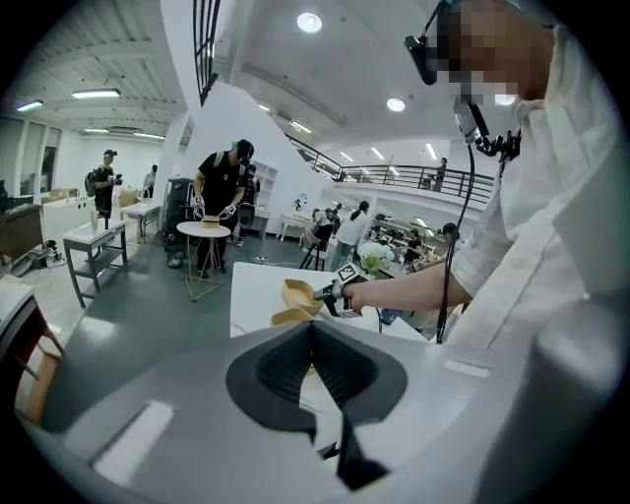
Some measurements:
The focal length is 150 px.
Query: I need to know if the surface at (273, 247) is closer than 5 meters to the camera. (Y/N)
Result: Y.
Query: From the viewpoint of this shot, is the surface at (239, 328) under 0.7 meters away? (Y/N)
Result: Y.
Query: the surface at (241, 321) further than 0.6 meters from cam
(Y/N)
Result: N.
